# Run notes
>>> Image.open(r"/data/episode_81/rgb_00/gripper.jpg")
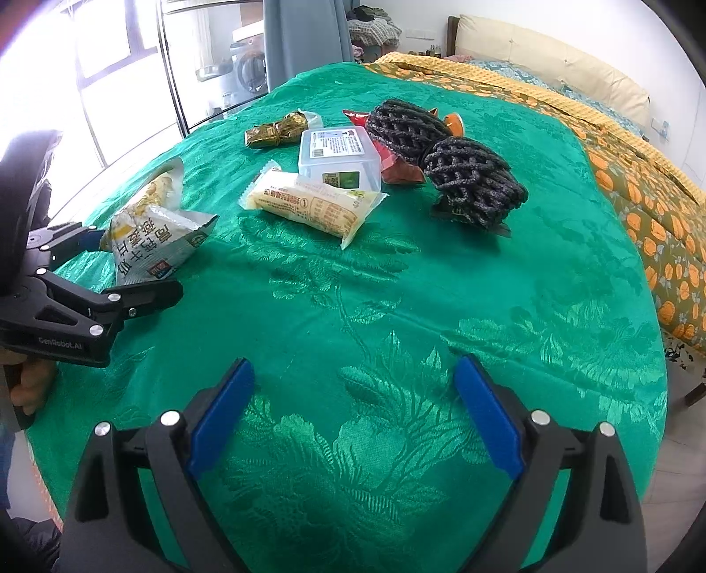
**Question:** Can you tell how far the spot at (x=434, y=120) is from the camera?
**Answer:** 0.148 meters

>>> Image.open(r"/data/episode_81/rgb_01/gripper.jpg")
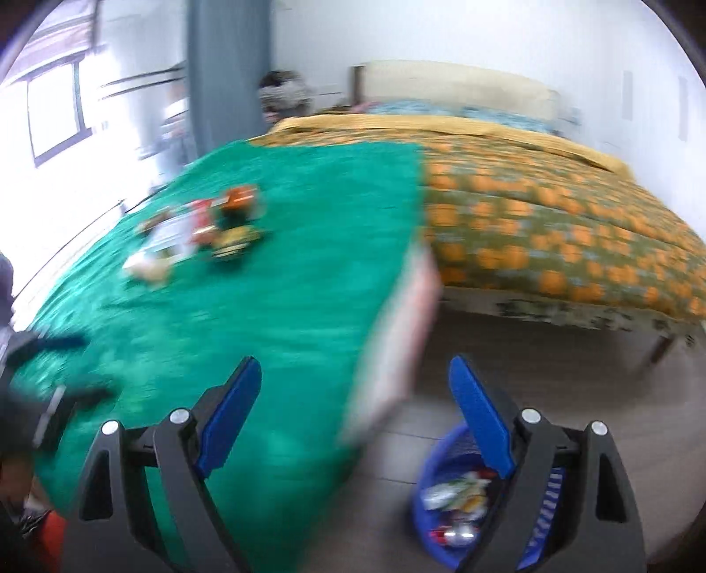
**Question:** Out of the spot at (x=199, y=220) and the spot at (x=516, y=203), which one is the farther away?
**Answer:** the spot at (x=516, y=203)

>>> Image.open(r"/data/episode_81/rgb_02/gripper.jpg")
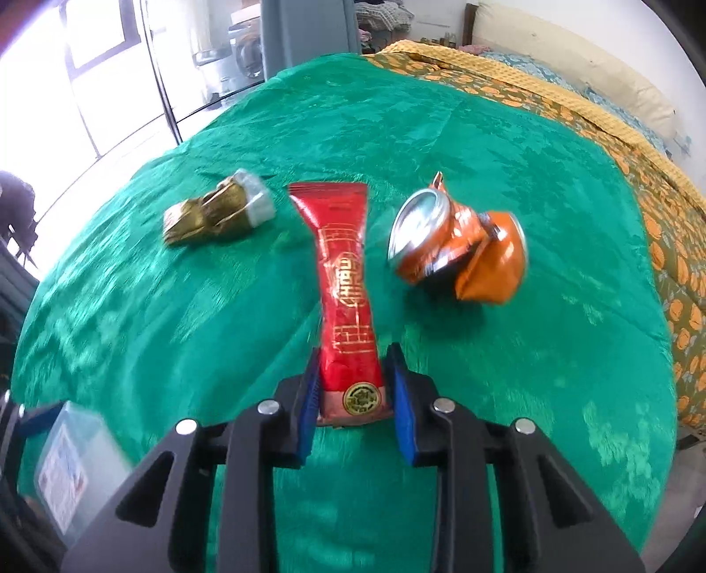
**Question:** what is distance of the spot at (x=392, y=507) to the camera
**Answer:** 0.090 meters

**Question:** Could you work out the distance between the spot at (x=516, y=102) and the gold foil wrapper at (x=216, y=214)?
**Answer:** 0.652 meters

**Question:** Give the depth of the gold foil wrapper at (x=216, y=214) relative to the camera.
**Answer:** 0.167 meters

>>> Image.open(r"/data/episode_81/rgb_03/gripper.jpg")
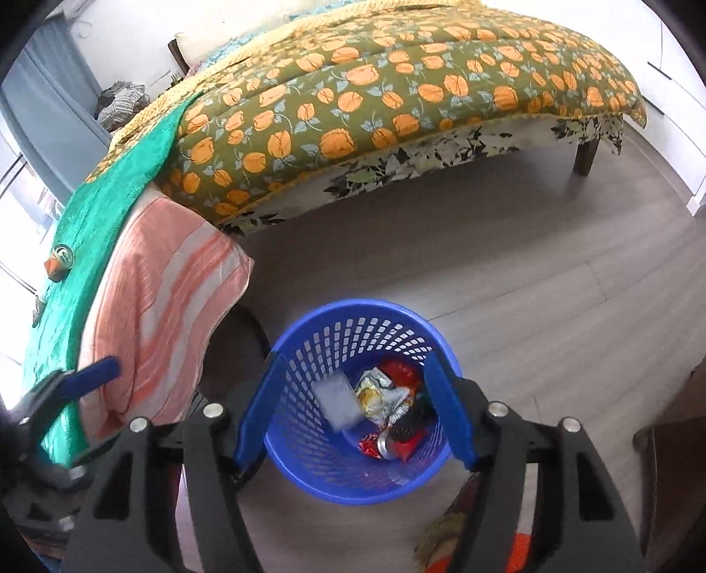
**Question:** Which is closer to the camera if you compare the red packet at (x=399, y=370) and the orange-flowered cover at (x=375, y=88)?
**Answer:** the orange-flowered cover

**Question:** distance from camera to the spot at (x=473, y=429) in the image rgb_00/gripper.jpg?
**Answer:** 0.094 meters

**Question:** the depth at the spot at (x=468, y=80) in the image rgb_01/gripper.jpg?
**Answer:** 1.495 meters

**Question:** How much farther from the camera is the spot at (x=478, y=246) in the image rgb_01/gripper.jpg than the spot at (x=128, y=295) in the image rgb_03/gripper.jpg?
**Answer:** 0.227 meters

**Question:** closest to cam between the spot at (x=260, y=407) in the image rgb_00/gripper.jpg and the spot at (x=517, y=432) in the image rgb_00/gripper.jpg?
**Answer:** the spot at (x=517, y=432) in the image rgb_00/gripper.jpg

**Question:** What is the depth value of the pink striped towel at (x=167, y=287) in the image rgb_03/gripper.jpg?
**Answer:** 0.297 meters

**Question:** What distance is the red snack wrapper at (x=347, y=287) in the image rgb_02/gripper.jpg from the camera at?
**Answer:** 0.110 meters

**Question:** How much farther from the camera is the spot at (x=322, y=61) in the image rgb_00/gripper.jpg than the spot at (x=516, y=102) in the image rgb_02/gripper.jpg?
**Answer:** 0.877 meters

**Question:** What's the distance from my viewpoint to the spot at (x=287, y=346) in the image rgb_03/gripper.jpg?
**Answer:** 0.358 meters

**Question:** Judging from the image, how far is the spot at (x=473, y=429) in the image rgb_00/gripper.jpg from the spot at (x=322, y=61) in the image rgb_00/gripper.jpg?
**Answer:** 1.997 meters

